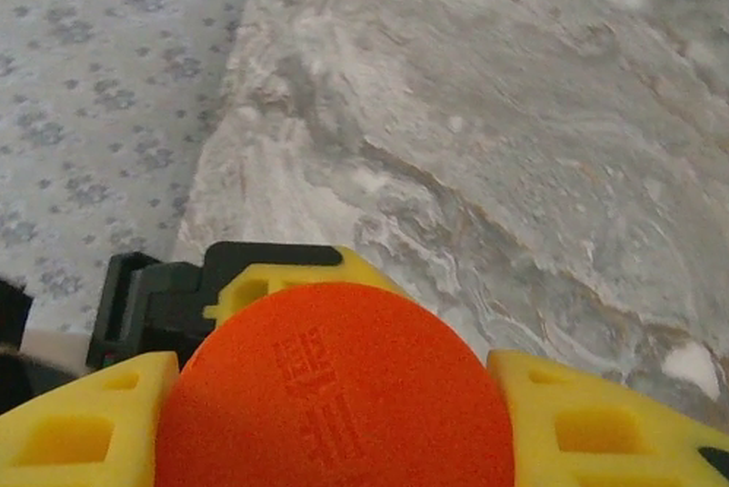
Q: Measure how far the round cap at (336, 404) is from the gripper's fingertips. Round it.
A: Around 2 centimetres
